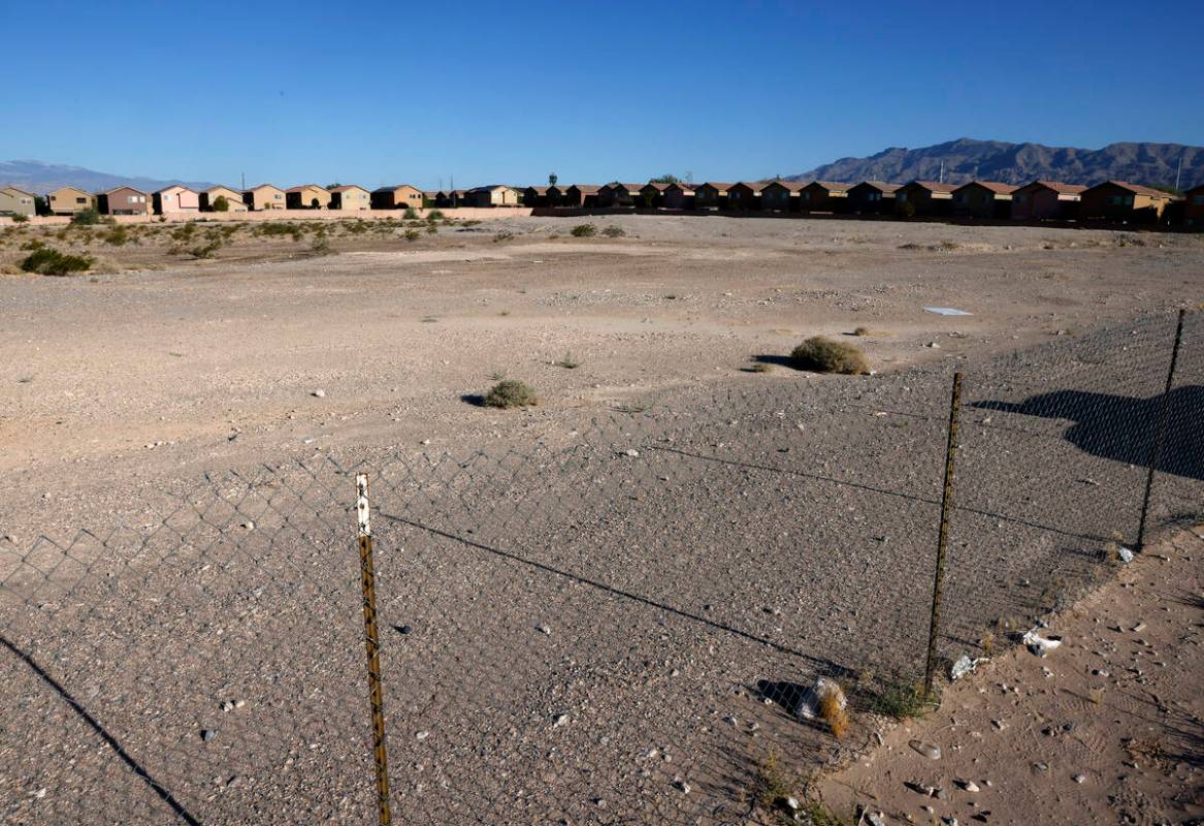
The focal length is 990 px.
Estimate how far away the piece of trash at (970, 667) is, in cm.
636.7
